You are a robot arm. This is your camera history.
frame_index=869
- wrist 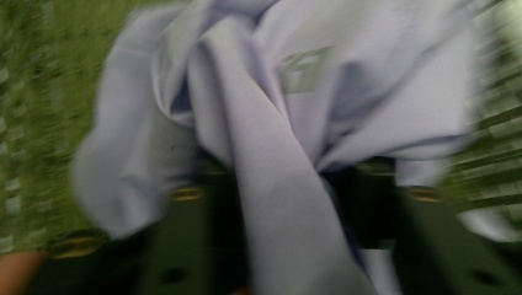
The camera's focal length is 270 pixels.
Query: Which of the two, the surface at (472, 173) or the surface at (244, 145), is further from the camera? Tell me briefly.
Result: Probably the surface at (472, 173).
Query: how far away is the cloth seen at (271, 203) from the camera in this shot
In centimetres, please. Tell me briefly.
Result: Looks like 7.5 centimetres.
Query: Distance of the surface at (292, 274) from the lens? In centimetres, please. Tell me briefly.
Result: Around 7.0 centimetres.
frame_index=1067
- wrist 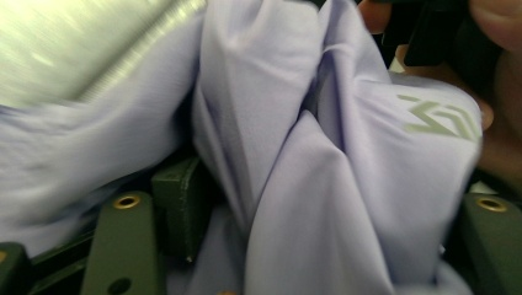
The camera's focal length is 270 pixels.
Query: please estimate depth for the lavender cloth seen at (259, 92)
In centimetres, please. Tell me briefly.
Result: About 6.8 centimetres from the camera.
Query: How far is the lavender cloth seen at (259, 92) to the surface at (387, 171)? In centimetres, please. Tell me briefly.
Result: Around 3.7 centimetres, point to point.
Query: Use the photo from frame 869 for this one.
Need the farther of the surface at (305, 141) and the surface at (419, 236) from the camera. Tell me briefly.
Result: Looks like the surface at (305, 141).
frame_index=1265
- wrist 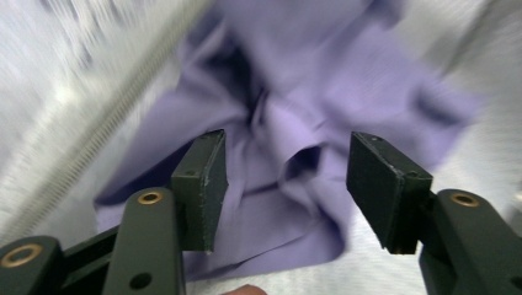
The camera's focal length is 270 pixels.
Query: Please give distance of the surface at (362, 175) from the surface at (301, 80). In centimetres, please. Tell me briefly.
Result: About 8.7 centimetres apart.
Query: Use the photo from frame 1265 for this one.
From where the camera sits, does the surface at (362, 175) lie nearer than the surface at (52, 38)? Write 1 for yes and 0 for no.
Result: 1
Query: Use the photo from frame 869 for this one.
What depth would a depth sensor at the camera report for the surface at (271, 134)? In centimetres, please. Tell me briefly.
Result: About 8.2 centimetres.
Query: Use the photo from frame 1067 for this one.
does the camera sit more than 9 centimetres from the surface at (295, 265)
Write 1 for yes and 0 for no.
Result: 0
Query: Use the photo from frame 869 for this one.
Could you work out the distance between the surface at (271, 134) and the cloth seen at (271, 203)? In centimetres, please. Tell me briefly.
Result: Straight line: 2.1 centimetres.
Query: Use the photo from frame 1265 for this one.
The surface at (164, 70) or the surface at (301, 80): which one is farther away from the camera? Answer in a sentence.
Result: The surface at (301, 80) is farther.
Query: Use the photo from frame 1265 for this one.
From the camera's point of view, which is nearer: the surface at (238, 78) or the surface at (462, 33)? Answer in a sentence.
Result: It's the surface at (238, 78).
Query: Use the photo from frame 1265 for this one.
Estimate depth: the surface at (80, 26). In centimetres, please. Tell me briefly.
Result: Around 14.3 centimetres.
